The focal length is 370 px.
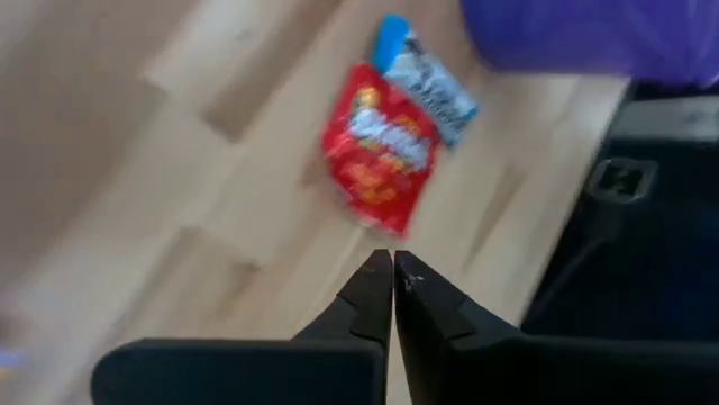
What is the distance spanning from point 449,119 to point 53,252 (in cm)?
20.5

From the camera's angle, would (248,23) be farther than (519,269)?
No

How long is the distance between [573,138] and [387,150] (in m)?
0.247

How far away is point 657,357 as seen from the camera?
35mm

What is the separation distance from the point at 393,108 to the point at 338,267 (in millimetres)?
93

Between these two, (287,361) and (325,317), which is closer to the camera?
(287,361)

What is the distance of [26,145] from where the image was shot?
4.71 inches

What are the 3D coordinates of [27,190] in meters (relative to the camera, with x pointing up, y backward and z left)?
(0.005, -0.122, 0.113)

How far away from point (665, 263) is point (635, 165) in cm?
10.0

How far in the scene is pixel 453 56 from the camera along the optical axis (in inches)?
9.22

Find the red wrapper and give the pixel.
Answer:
(378, 146)

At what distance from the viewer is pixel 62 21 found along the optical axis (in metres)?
0.120

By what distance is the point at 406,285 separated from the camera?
84 mm

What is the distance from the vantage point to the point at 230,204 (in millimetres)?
164

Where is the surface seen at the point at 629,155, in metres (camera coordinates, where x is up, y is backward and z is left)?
(0.052, -0.374, -0.278)

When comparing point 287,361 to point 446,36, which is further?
point 446,36

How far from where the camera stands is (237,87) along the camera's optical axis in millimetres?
157

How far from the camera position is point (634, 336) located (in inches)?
12.81
